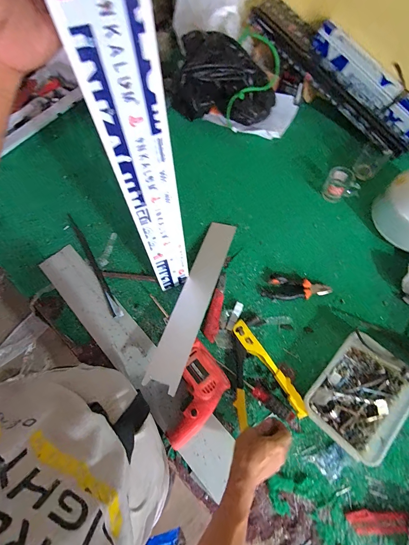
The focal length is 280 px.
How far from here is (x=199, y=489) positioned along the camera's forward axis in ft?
1.839

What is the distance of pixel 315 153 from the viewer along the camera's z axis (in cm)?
92.8

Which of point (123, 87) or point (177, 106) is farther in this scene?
point (177, 106)

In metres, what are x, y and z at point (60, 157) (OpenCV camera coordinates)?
(-0.493, -0.395, 0.949)

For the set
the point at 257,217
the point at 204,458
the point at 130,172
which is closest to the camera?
the point at 130,172

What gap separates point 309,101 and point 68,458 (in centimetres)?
115.9

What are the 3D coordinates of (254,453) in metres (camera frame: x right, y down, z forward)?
(0.085, 0.309, 0.470)

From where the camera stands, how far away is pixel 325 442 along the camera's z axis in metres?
0.582

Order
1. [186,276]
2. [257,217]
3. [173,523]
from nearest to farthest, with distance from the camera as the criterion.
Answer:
[186,276]
[257,217]
[173,523]

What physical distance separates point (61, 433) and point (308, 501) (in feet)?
1.740

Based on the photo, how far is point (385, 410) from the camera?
58.2cm

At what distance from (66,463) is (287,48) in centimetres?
118.4

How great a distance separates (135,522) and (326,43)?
4.075 ft

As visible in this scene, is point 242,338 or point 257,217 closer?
point 242,338

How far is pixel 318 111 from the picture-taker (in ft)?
3.153

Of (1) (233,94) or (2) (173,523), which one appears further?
(2) (173,523)

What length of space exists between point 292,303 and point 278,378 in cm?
19.3

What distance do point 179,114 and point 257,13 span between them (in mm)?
401

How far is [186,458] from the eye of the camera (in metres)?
0.574

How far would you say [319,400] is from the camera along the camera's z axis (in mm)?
586

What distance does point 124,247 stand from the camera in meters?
0.806

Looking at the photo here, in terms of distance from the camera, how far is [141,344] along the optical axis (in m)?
0.676

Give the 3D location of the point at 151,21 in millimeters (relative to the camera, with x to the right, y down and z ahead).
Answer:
(-47, -223, 245)
